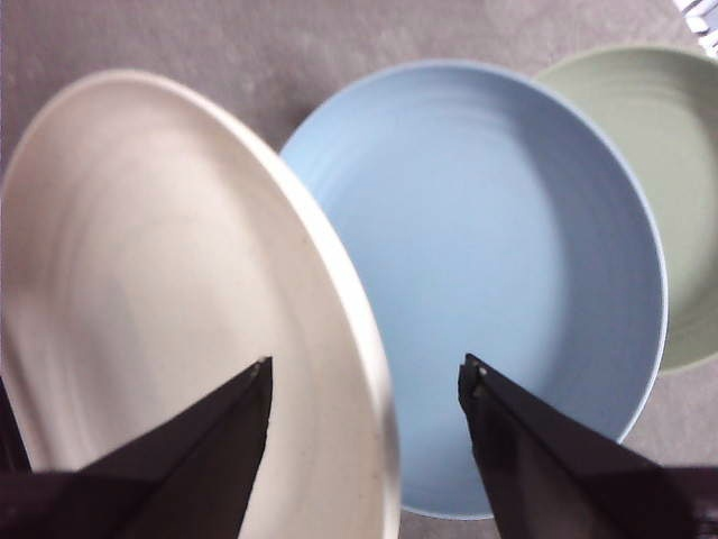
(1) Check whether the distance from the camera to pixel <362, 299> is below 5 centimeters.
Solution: no
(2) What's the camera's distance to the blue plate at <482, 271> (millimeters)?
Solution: Roughly 233 millimeters.
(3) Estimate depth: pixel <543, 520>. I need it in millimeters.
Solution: It's roughly 87 millimeters from the lens.
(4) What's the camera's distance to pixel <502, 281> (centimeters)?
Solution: It's roughly 23.0 centimeters from the lens.
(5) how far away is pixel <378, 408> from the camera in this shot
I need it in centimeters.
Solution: Close to 11.3 centimeters.
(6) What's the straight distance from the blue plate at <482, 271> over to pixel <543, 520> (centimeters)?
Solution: Around 15.4 centimeters.
